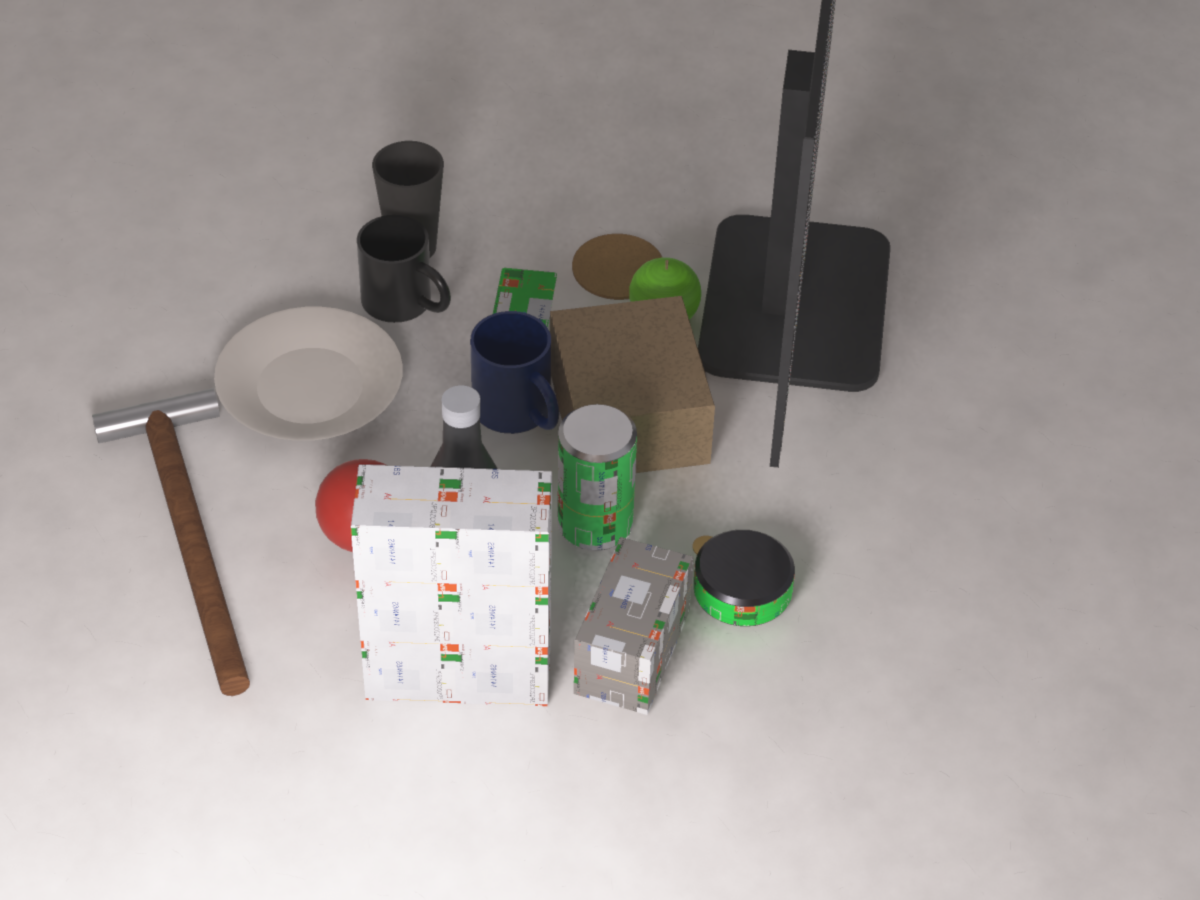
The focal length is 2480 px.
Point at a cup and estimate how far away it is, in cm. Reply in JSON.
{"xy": [410, 183], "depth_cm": 237.8}
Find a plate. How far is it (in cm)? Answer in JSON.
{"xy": [308, 373], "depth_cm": 228.0}
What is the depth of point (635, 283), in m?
2.31
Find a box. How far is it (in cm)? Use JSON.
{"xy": [637, 376], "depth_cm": 218.5}
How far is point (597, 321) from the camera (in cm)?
223.1
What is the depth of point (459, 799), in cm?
197.0
